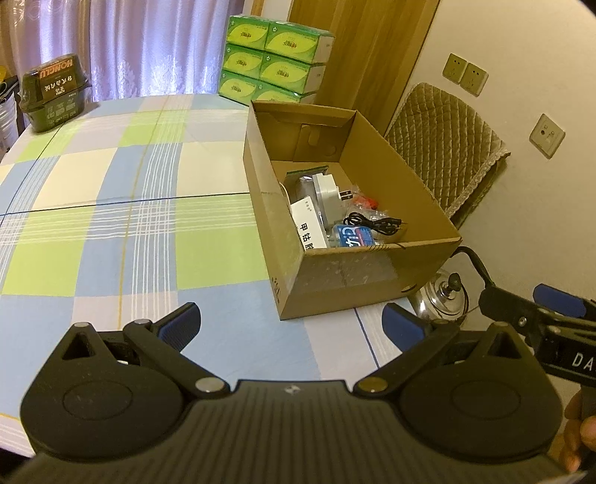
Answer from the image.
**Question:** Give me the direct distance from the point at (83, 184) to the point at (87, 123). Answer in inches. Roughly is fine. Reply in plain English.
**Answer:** Best guess: 10 inches.

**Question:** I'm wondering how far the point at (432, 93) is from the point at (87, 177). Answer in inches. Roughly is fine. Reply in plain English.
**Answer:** Best guess: 37 inches.

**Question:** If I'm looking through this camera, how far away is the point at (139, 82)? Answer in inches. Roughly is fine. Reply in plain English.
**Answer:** 49 inches or so.

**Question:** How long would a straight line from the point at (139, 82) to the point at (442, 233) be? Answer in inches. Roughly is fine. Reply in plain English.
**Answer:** I get 66 inches.

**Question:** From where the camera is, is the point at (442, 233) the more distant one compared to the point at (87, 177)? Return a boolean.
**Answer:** False

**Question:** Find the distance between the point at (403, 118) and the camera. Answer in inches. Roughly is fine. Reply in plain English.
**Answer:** Somewhere near 33 inches.

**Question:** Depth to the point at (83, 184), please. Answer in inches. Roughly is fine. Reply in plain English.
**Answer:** I'd estimate 15 inches.

